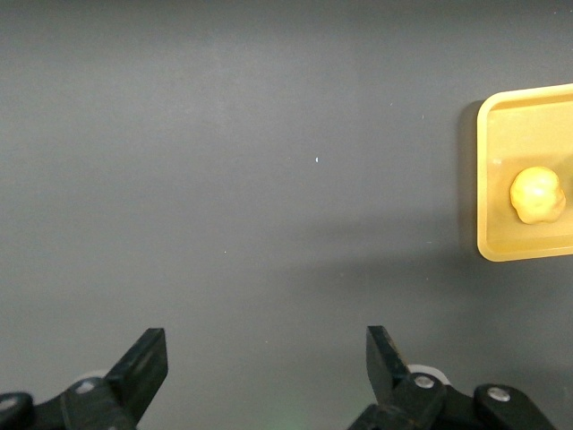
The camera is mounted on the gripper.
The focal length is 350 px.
which one is more distant the tray at (500, 179) or the point at (112, 385)
The tray at (500, 179).
I'm checking: the point at (240, 206) further than 0.88 meters from the camera?
No.
does the point at (308, 281) sit closer to the lens than the point at (391, 360) does
No.
Depth to the point at (30, 207), please.
0.583 meters.
distance from camera to the point at (85, 224)?
0.588 meters.
The point at (500, 291) is how far from the camera?
0.601 meters.
